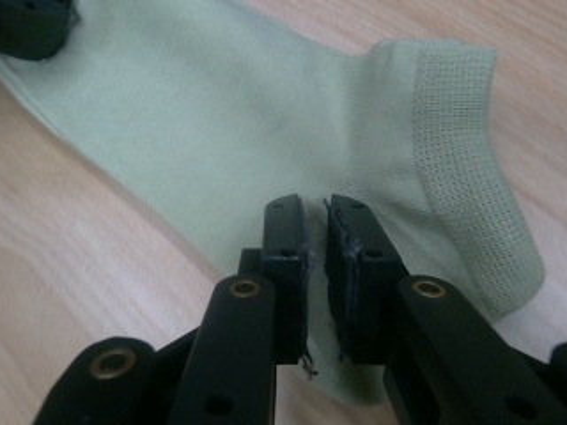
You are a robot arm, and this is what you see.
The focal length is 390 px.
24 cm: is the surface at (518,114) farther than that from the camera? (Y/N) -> N
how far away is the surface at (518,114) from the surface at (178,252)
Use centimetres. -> Roughly 11.4 cm.
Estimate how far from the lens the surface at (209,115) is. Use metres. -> I'd estimate 0.110 m.
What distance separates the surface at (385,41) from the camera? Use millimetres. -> 100 mm or so.
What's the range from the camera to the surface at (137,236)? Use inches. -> Roughly 4.8 in.
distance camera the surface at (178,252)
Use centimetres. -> 11.8 cm.
